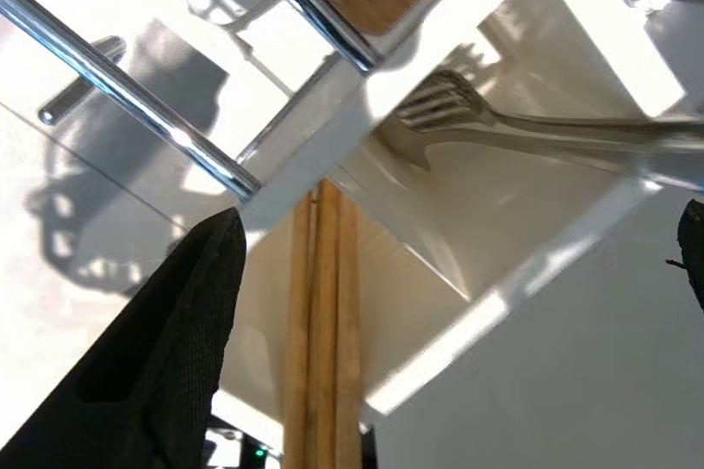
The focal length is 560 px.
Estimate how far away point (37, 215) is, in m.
0.70
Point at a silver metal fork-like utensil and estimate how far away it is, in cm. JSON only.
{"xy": [647, 141], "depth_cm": 15.3}
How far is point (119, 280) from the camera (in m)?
0.76
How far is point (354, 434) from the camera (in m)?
0.17
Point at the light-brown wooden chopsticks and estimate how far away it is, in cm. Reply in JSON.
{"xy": [320, 370], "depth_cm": 18.3}
